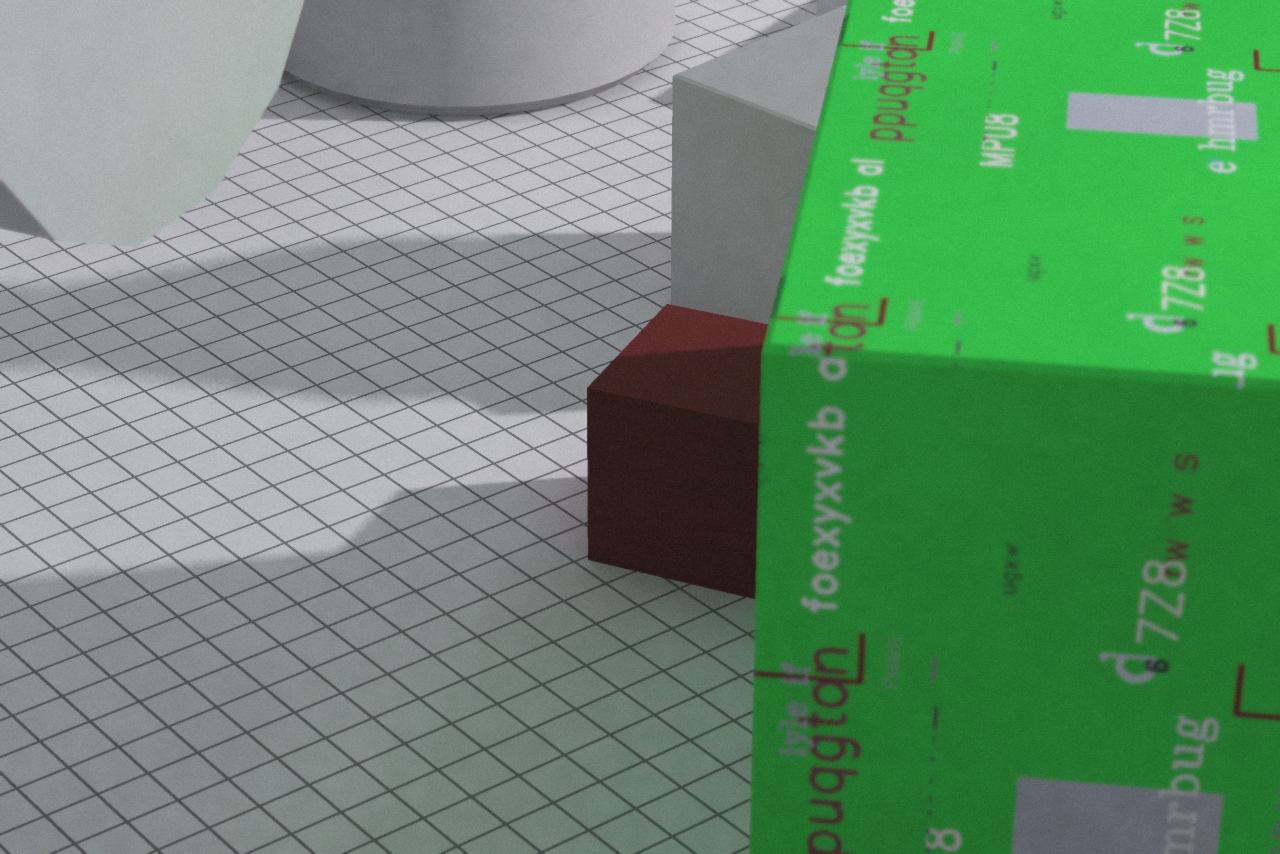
The 3D distance between the spot at (x=368, y=277) and the cube at (x=679, y=451) comes to 14 cm.
Comparing how far the cube at (x=679, y=451) and the spot at (x=978, y=573) are from the camera, the farther is the cube at (x=679, y=451).
Comparing the spot at (x=565, y=699) and the spot at (x=367, y=36), the more distant object is the spot at (x=367, y=36).
In camera coordinates, the spot at (x=742, y=616) has a depth of 56 cm.
The spot at (x=956, y=553) and the spot at (x=565, y=699) sit about 21 cm from each other.
In the comparison between the spot at (x=766, y=450) and the spot at (x=368, y=277), the closer to the camera is the spot at (x=766, y=450).
